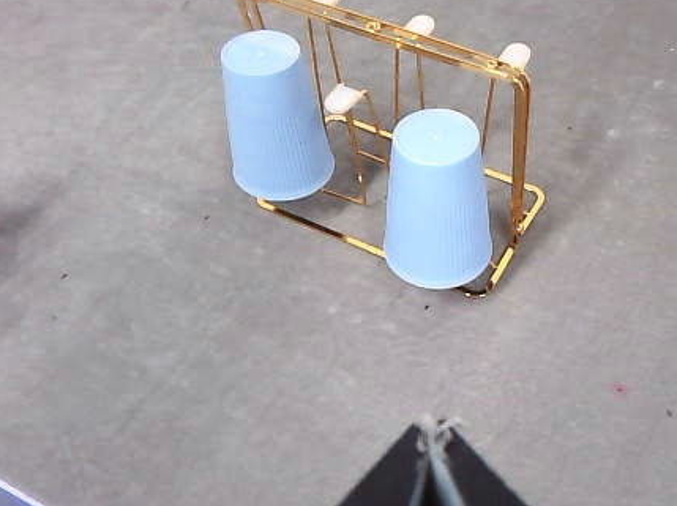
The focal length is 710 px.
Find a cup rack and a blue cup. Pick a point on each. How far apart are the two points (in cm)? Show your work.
Cup rack: at (324, 14), depth: about 48.6 cm
Blue cup: at (283, 159), depth: about 52.1 cm
Gap across the image: about 9.8 cm
Depth gap = 52.1 - 48.6 = 3.5 cm
Straight-line distance = sqrt(gap across the image^2 + depth gap^2) = sqrt(9.8^2 + 3.5^2) = 10.4 cm
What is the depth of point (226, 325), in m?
0.55
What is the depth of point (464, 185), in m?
0.45
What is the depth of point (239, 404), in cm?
51.2
